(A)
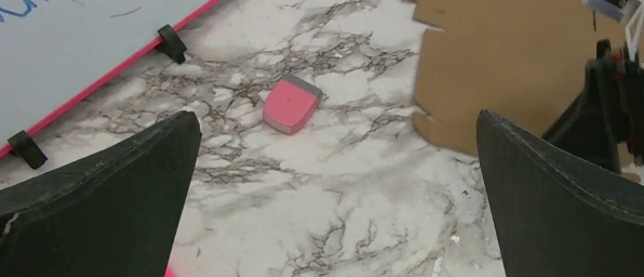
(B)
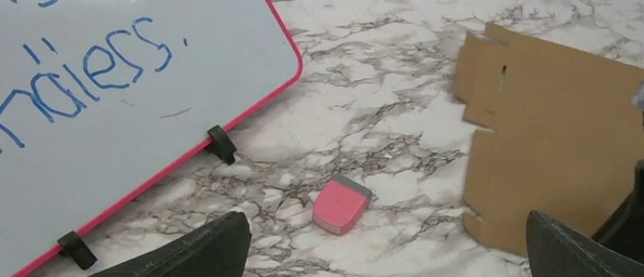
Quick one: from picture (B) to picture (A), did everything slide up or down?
Up.
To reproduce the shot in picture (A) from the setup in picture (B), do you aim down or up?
Down.
